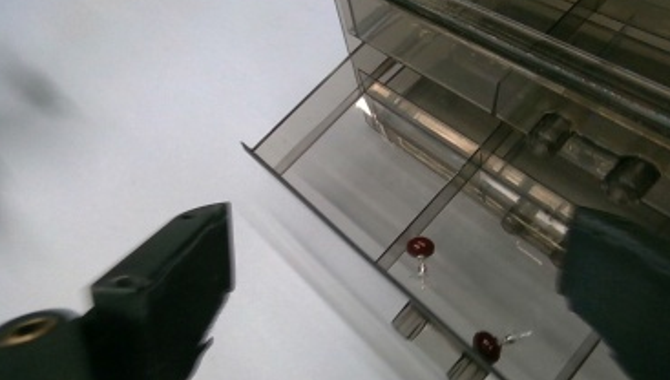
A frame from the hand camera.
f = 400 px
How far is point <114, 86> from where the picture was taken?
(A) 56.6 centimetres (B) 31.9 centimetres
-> B
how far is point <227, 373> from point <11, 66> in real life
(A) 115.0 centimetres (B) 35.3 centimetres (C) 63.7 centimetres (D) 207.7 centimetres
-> B
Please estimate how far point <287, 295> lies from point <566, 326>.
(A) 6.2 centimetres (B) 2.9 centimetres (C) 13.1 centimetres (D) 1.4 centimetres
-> C
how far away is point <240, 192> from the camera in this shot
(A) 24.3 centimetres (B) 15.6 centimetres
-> A
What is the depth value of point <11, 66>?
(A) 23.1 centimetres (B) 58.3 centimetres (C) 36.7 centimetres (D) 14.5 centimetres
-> C
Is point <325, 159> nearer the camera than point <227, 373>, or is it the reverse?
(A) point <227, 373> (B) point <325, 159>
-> A
